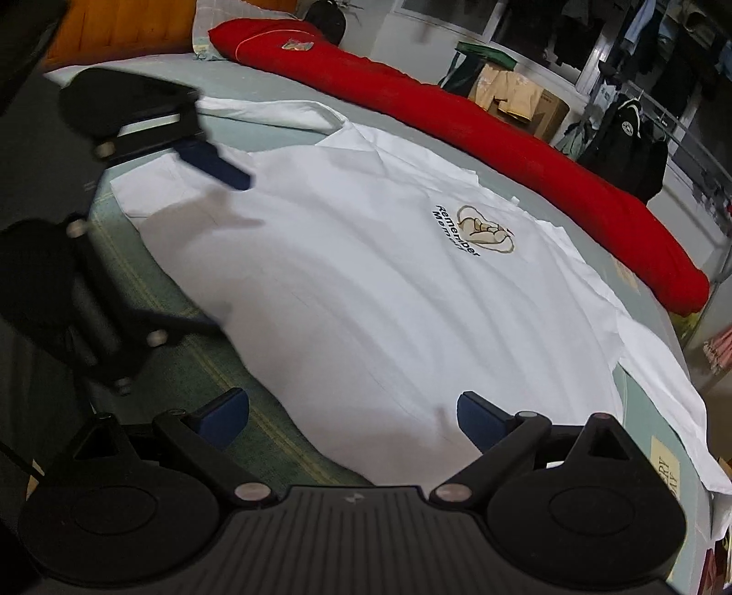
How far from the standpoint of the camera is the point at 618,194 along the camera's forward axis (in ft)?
2.187

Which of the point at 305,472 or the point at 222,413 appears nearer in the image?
the point at 222,413

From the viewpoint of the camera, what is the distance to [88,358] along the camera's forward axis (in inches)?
3.69

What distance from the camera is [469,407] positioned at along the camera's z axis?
12.1cm

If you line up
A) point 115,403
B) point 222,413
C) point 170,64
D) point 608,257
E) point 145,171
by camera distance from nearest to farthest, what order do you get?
point 222,413, point 115,403, point 145,171, point 608,257, point 170,64

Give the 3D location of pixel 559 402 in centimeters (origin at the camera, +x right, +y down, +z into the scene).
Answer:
(15.2, 6.5, 21.5)

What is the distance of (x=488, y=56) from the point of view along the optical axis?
4.412ft

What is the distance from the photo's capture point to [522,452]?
7.0 cm

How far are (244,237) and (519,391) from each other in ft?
0.713

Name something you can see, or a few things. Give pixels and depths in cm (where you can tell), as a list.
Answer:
- pale green bed sheet [221,362]: 16.3 cm
- sleeve [663,402]
- long red fleecy bolster [503,137]: 67.1 cm
- printed chest logo [479,232]: 35.1 cm

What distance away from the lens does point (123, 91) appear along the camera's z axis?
98 mm

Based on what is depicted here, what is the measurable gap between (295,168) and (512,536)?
347mm

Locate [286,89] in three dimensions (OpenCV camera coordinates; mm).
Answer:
(-168, -551, 688)

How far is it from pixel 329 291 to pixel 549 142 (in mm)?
2058

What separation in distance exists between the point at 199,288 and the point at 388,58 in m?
2.817

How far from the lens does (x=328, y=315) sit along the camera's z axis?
7.92 inches

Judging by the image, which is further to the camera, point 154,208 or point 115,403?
point 154,208

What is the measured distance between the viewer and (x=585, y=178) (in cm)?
65.0
